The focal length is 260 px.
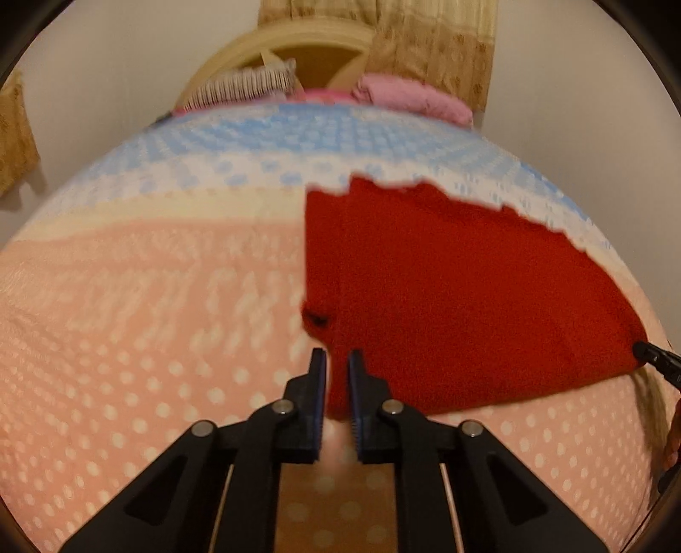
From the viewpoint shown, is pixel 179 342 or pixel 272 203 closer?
pixel 179 342

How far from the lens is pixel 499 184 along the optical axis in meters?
0.40

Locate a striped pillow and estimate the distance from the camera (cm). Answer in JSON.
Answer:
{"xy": [242, 85], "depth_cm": 99.4}

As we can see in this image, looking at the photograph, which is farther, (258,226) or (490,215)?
(490,215)

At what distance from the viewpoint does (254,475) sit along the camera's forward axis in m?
0.05

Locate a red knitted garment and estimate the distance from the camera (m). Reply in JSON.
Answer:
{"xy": [447, 293], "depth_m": 0.171}

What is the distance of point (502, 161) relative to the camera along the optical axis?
1.940ft

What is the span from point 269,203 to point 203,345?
0.18 metres

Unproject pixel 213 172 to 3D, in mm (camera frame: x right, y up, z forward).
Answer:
(-174, 174, 327)

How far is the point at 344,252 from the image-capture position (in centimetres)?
18.2

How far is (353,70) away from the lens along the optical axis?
1.14m

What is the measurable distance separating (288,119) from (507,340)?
0.75m

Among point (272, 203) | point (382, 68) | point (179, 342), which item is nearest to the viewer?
point (179, 342)

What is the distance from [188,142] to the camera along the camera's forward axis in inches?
18.67

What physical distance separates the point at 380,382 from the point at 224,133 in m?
0.65

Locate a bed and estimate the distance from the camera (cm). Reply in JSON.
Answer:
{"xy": [141, 340], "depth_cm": 14.8}

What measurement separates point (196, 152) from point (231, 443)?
1.697 feet

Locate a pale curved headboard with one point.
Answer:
(297,41)

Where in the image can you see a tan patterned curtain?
(430, 46)

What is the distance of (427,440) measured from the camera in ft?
0.20

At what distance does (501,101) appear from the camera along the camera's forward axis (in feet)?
3.87

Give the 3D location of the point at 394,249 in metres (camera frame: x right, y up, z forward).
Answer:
(0.048, 0.031, 0.193)

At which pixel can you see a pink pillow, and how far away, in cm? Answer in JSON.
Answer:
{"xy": [408, 96], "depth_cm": 90.2}
